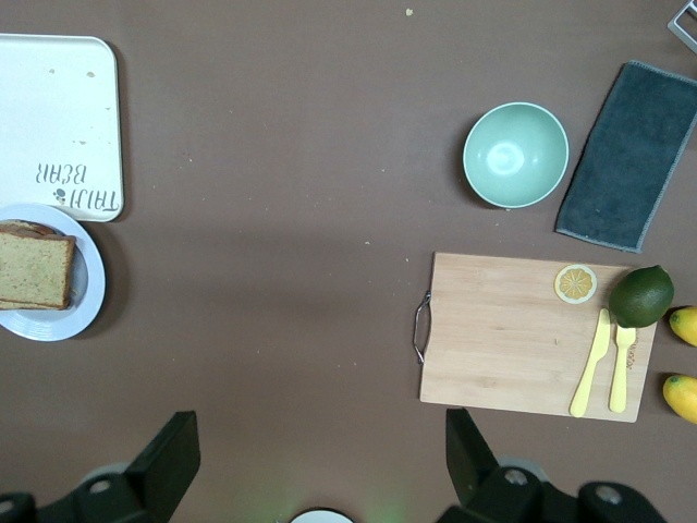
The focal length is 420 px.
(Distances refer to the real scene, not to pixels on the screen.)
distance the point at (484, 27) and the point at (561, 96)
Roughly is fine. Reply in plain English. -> It's about 14 centimetres.
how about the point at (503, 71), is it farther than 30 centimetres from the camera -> Yep.
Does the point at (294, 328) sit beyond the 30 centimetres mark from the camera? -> Yep.
